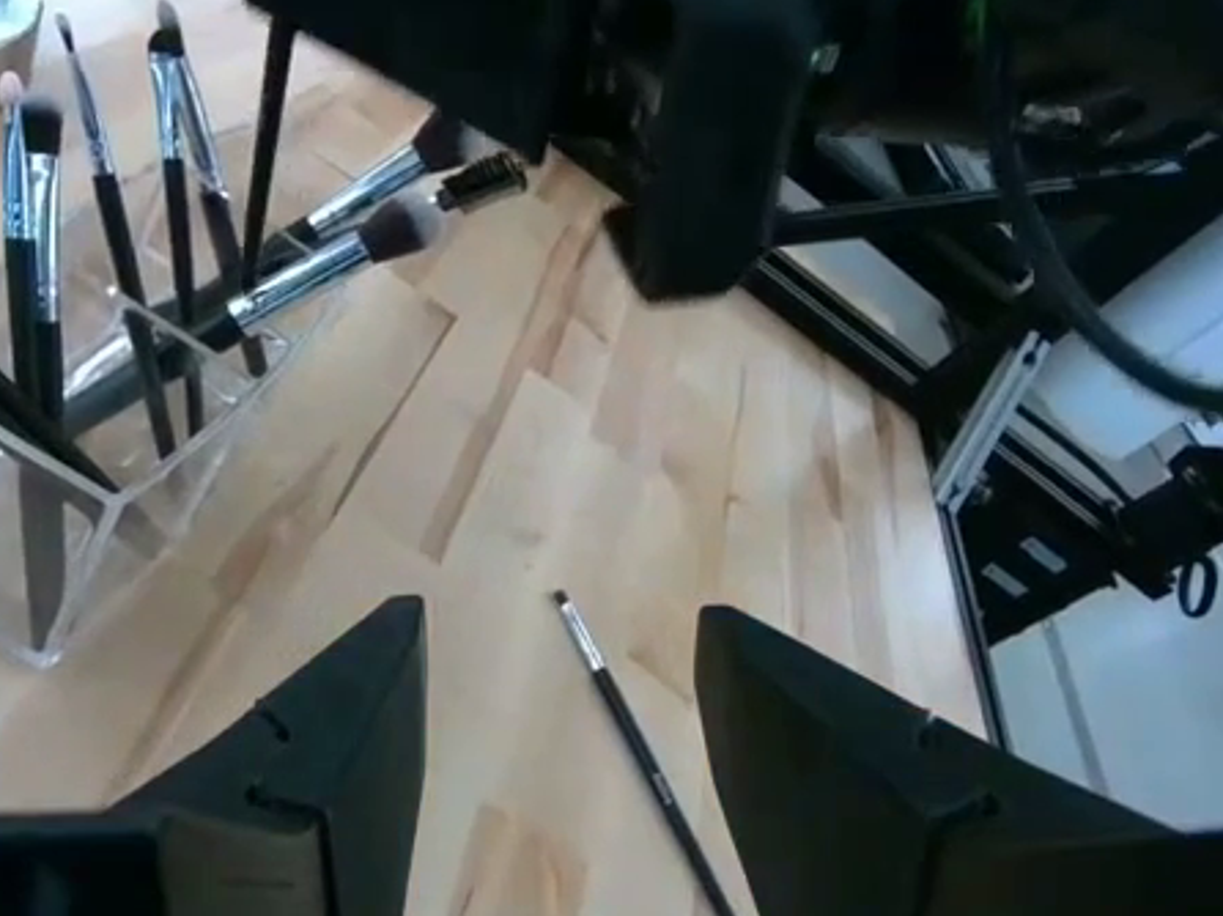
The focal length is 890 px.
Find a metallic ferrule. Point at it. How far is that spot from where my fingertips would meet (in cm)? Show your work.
Where the fingertips would meet: pixel (575, 642), depth ≈ 11.0 cm
Metallic ferrule: pixel (316, 272), depth ≈ 27.9 cm
Forward = object depth - fingertip depth = 27.9 - 11.0 = 16.9 cm
Right of the fingertips ≈ -6.5 cm
Down from the fingertips ≈ -8.6 cm
Straight-line distance = √(forward² + right² + down²) = √(16.9² + (-6.5)² + (-8.6)²) = 20.0 cm
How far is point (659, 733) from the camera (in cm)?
35.0
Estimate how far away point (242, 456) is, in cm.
32.2
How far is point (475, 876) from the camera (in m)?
0.27
